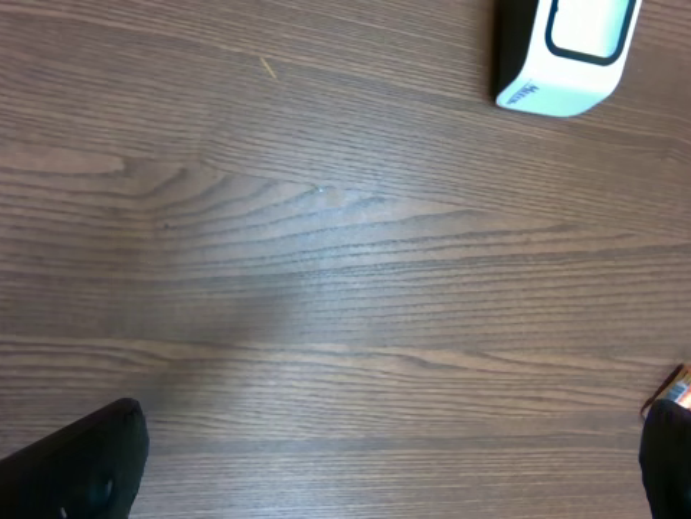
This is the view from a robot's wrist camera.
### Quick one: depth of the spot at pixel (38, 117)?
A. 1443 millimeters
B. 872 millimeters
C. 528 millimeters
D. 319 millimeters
D. 319 millimeters

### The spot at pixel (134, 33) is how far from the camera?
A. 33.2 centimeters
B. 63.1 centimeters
A. 33.2 centimeters

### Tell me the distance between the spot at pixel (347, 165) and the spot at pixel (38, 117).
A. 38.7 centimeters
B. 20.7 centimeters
B. 20.7 centimeters

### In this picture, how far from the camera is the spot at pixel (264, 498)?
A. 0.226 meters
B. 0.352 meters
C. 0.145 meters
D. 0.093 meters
B. 0.352 meters

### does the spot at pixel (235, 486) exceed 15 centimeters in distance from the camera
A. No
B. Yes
B. Yes

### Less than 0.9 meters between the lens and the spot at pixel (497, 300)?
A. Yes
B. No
A. Yes

